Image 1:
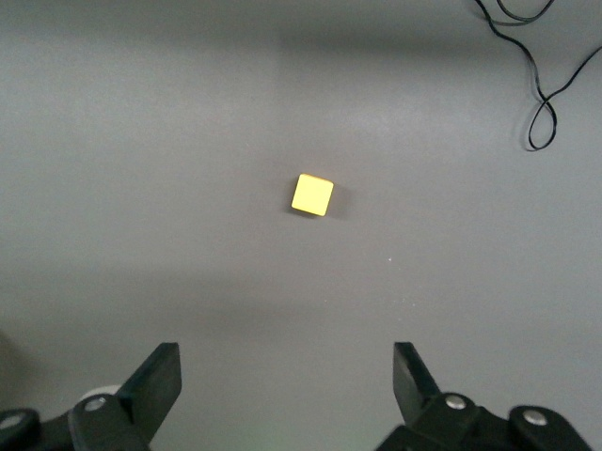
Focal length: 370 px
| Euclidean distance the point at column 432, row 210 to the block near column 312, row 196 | 19.6 cm |
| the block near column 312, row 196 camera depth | 52.3 cm |
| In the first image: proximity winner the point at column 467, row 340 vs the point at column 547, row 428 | the point at column 547, row 428 |
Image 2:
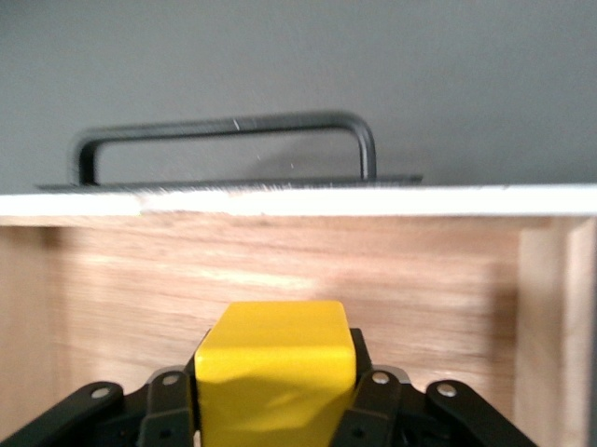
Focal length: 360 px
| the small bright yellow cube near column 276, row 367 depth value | 11.4 cm |
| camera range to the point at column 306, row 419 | 11.5 cm |
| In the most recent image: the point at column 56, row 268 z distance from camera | 23.9 cm |
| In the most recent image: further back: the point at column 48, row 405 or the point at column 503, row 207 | the point at column 48, row 405 |
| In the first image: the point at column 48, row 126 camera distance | 57.4 cm |
